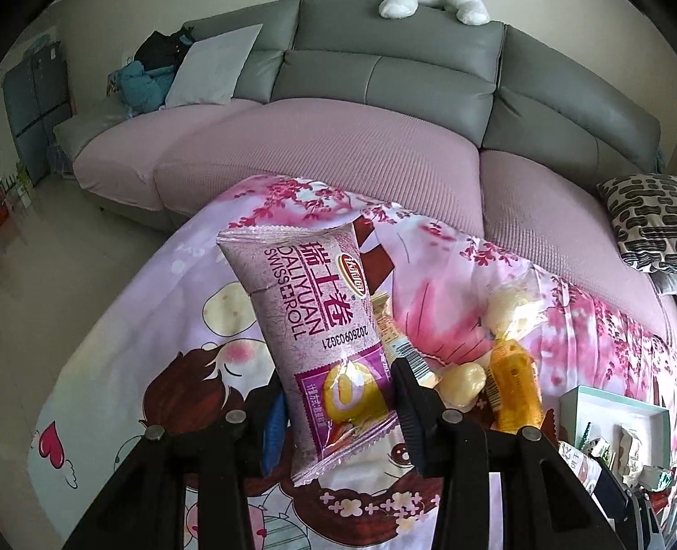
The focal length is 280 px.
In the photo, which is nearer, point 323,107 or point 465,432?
point 465,432

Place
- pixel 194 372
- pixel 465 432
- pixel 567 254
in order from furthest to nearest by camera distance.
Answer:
pixel 567 254, pixel 194 372, pixel 465 432

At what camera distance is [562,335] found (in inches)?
10.11

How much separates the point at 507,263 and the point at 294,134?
50.5 centimetres

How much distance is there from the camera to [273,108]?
0.71 metres

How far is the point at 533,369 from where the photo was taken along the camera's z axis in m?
0.18

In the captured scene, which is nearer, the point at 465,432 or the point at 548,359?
the point at 465,432

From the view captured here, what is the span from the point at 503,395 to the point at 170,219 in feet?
2.63

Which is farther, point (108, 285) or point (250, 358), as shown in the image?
point (108, 285)

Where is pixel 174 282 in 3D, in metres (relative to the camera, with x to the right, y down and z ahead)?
(-0.178, 0.005, 0.264)

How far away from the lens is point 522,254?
1.253 ft

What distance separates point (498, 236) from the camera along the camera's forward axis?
0.42 m

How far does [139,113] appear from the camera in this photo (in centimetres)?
86.3

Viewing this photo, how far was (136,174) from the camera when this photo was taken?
59.3 centimetres

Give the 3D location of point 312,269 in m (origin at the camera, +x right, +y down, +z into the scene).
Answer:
(-0.009, -0.002, 0.098)

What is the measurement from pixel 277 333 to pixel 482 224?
47.5 centimetres

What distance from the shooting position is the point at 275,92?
88.0cm

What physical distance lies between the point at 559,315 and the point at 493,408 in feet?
0.63

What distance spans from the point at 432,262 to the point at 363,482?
0.24 metres

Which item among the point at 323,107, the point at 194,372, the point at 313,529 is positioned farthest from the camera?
the point at 323,107

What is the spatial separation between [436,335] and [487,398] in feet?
0.27

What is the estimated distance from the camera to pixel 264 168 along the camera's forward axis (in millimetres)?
482

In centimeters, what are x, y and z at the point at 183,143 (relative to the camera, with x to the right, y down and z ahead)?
(-41.2, -36.0, 59.6)
